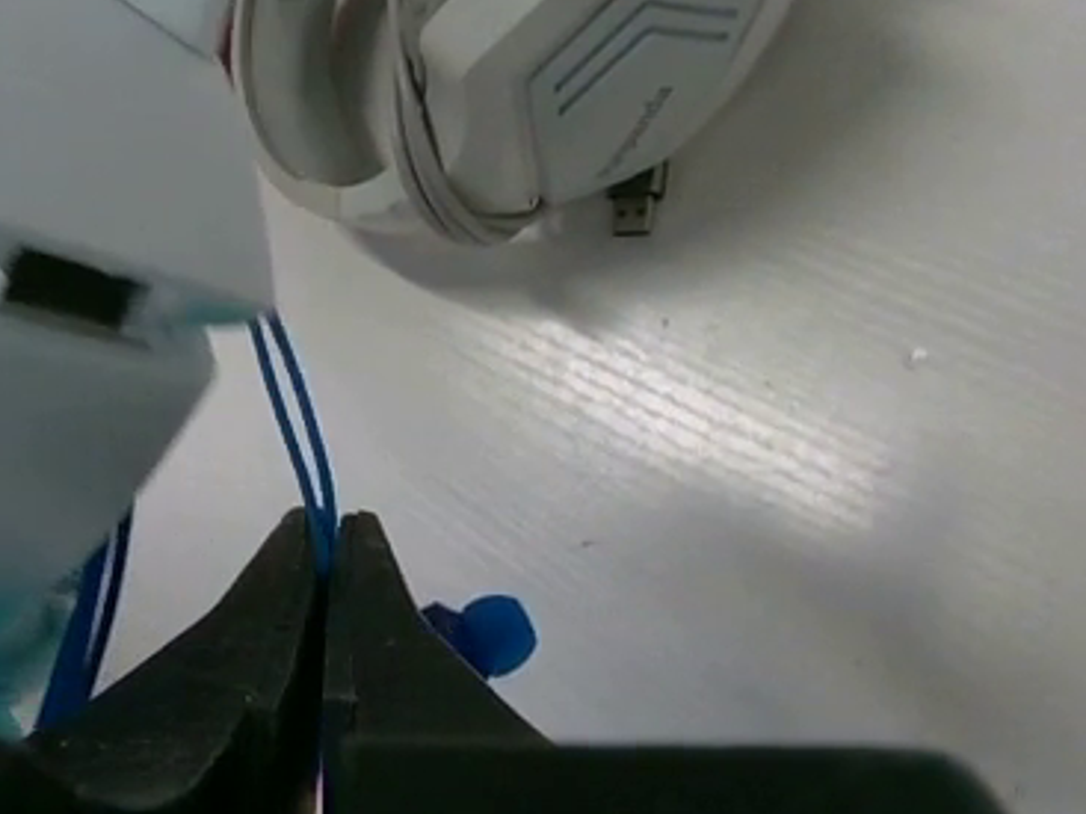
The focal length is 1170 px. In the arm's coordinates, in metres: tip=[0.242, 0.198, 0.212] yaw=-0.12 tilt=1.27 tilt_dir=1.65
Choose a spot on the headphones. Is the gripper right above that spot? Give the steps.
Headphones: pixel (486, 34)
Spot straight below the gripper: (332, 537)
Gap right in the picture ≈ -0.020 m (as if seen from straight overhead; perspective puts the point's pixel right of the landing spot)
Gap up in the picture ≈ 0.142 m
Picture right, in the arm's axes = (cos(yaw), sin(yaw)) = (cos(-0.12), sin(-0.12)) = (0.993, -0.120)
Picture up, in the arm's axes = (-sin(yaw), cos(yaw)) = (0.120, 0.993)
Move = gap right × picture right + gap up × picture up = -0.020 × (0.993, -0.120) + 0.142 × (0.120, 0.993) = (-0.003, 0.143) m
Target = tip + move = (0.242, 0.198) + (-0.003, 0.143) = (0.239, 0.341) m
Length of the move = √((-0.003)² + 0.143²) = 0.143 m
Lined up (within 0.02 m)? 0.143 ≥ 0.02, so no
